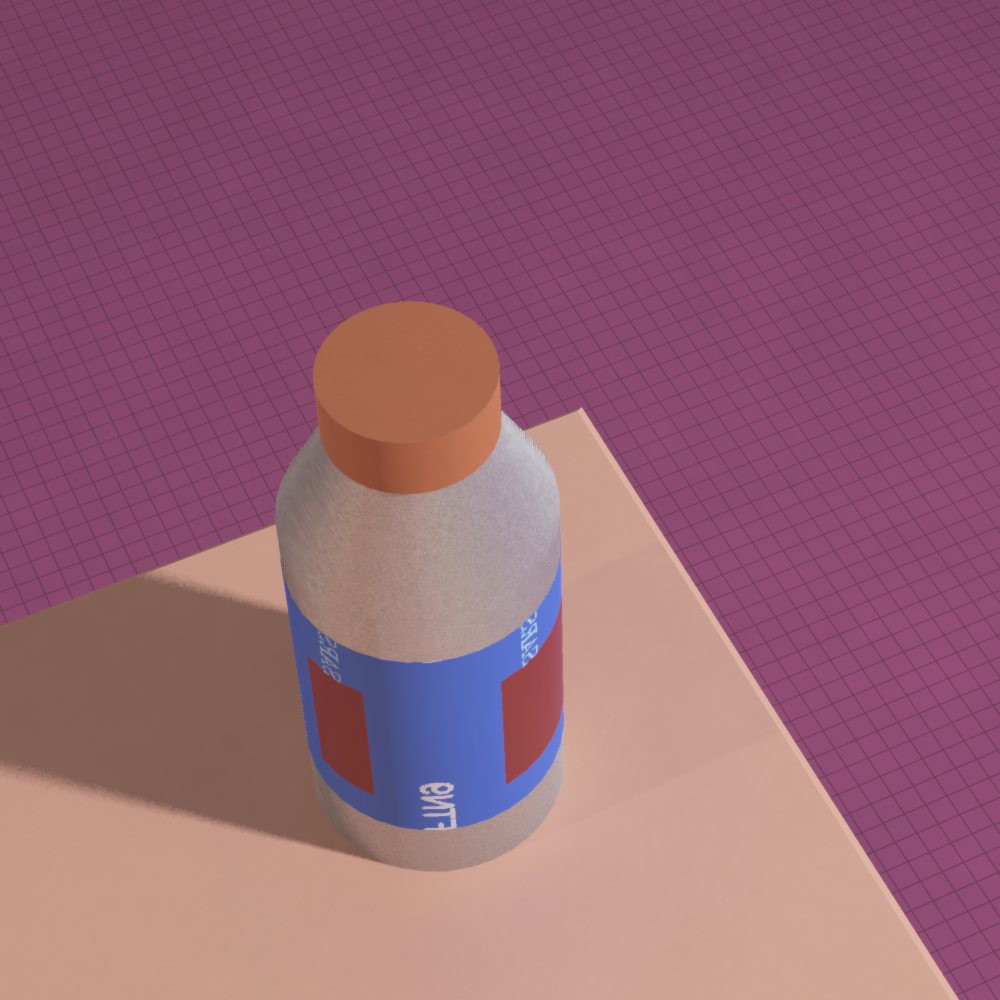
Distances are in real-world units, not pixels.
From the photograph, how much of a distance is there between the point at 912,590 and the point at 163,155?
551 mm

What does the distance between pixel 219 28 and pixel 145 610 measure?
1271mm

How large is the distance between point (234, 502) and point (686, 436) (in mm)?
257

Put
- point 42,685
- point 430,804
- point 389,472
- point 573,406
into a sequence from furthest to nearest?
point 573,406
point 42,685
point 430,804
point 389,472

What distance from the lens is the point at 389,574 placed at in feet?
1.486

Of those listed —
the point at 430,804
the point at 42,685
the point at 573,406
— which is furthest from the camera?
the point at 573,406

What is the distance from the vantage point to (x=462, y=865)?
0.519 metres

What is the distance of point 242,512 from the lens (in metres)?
1.538

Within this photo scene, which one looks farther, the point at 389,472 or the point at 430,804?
the point at 430,804

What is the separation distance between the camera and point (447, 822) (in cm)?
50.6

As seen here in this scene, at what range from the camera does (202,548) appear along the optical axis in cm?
152.3

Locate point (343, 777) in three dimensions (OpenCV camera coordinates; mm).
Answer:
(-29, 51, 505)

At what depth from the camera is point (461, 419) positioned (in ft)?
1.433

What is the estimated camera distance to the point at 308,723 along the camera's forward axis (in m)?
0.507

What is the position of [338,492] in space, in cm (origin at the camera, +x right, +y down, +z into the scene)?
(-2.6, -0.1, 45.1)

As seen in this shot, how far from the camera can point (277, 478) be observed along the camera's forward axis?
5.091 ft

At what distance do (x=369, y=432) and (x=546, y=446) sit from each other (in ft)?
0.491

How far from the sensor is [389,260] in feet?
5.422

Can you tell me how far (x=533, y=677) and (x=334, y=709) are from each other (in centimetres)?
3.6

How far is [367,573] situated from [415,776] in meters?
0.055

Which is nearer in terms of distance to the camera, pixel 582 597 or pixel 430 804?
pixel 430 804

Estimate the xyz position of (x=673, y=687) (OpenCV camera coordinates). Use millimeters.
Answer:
(34, 37, 544)

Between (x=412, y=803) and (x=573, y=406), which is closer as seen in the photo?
(x=412, y=803)
